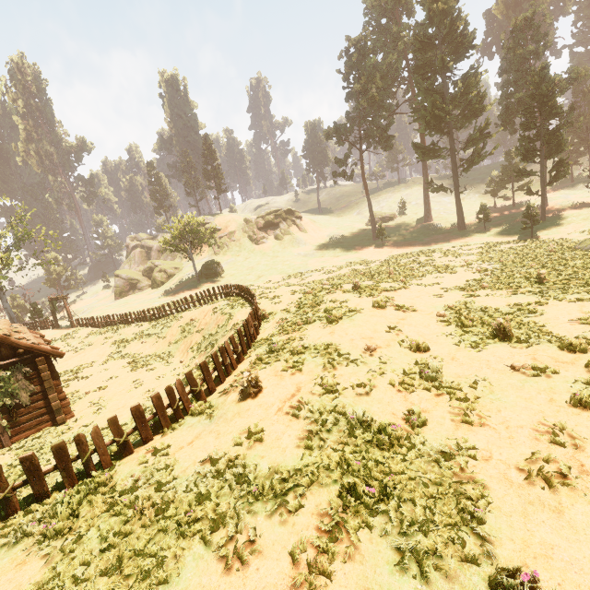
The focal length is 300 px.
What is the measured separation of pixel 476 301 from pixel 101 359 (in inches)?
1075

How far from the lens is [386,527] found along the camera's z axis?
4.93m

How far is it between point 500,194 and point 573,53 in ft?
155

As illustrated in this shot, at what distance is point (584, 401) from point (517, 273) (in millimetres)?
14885

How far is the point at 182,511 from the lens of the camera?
5883mm

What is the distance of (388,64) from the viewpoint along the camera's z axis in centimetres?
4659

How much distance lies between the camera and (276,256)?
50250mm

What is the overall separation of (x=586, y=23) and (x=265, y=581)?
4543 inches

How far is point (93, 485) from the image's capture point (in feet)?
23.4

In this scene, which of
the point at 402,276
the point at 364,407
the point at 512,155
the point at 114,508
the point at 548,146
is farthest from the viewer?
the point at 512,155

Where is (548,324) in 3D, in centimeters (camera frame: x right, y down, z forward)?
(934, 111, 1088)

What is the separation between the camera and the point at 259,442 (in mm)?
7367

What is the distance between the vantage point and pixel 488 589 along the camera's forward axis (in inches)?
156

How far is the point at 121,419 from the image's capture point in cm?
1345

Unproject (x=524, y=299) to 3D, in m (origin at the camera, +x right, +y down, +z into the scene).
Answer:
(10.98, 0.20, 14.14)

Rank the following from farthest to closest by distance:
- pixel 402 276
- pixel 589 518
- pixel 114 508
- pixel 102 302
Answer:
pixel 102 302 → pixel 402 276 → pixel 114 508 → pixel 589 518

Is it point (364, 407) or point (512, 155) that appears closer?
point (364, 407)

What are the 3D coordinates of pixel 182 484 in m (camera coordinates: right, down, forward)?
(-2.52, 4.22, 6.57)

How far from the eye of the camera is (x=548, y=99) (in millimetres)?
31312

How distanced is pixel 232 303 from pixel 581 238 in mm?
31397

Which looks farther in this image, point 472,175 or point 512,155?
point 472,175

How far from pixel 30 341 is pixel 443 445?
1729 cm
